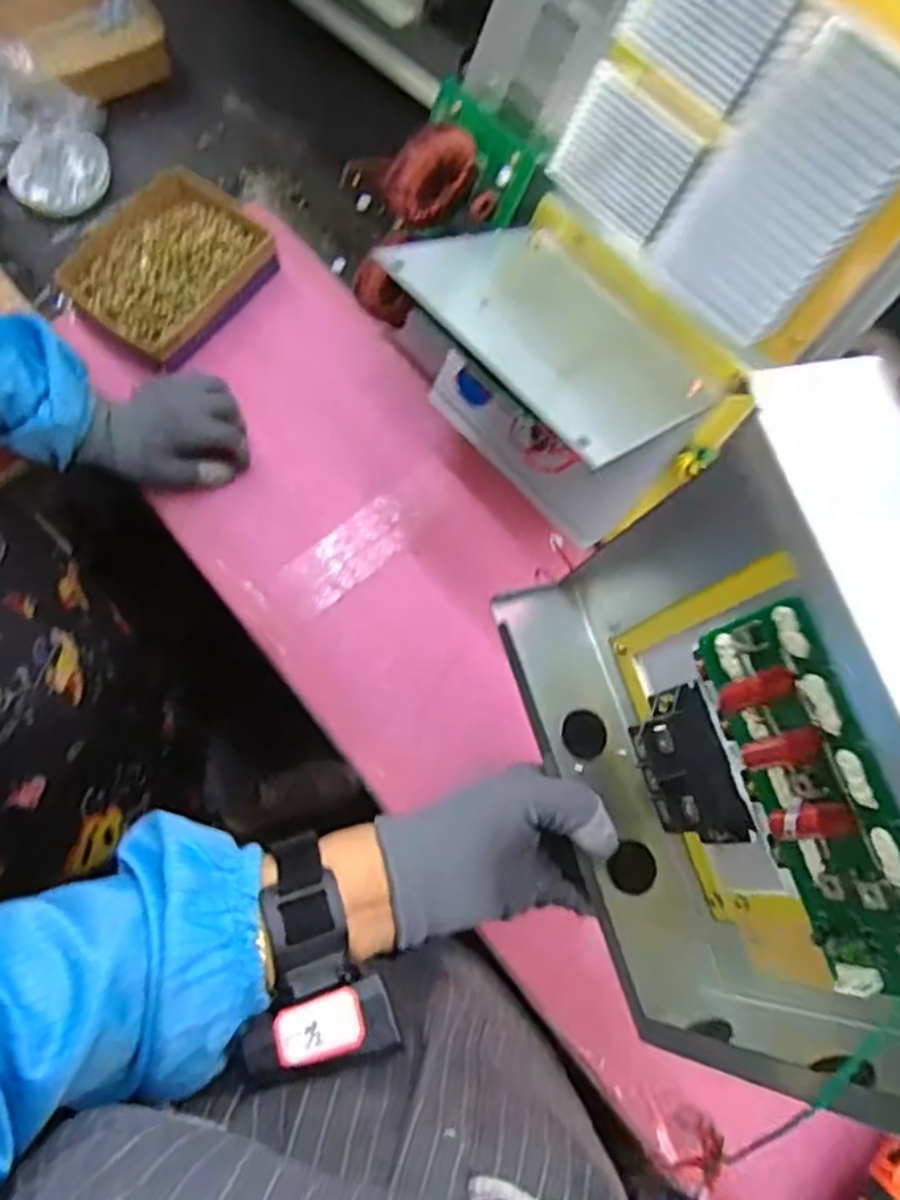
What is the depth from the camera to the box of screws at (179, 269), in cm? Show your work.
Edge pixels: (233, 198), (101, 332)
Real size across the view ≈ 18.3 cm
Size in pixels = √((233 - 101)² + (332 - 198)²) = 188 px
Focal length ≈ 770 px
Depth = focal length · real size / size in pixels = 770 · 18.3 / 188 = 75.0 cm
